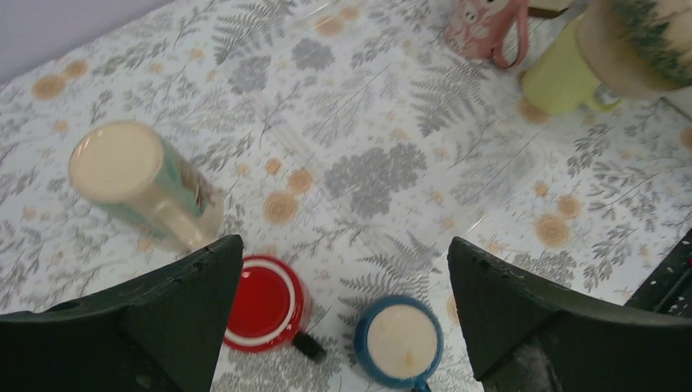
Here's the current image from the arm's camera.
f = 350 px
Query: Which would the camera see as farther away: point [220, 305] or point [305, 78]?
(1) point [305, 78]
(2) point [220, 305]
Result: 1
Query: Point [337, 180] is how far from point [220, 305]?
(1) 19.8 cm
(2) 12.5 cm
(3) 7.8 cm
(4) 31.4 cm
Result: 4
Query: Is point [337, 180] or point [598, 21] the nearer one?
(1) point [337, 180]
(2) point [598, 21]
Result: 2
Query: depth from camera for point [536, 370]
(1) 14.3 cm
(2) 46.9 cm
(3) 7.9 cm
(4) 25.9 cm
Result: 3
